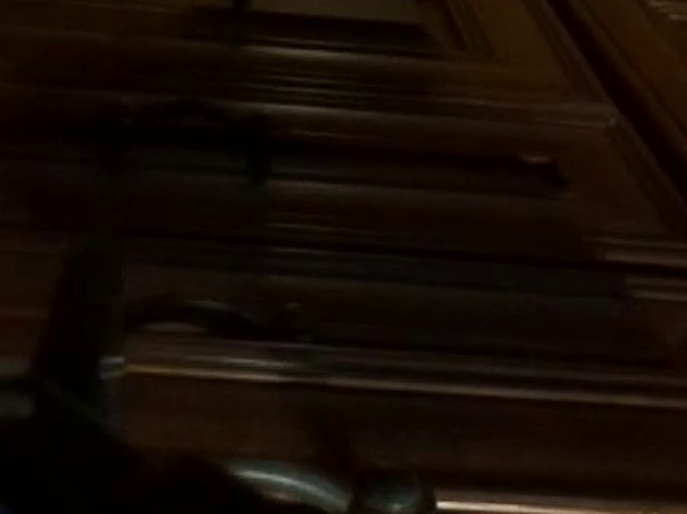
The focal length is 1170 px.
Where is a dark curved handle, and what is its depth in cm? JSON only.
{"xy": [183, 119], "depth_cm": 62.2}
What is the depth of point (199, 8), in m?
0.763
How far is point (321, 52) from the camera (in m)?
0.726
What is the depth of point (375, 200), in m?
0.574
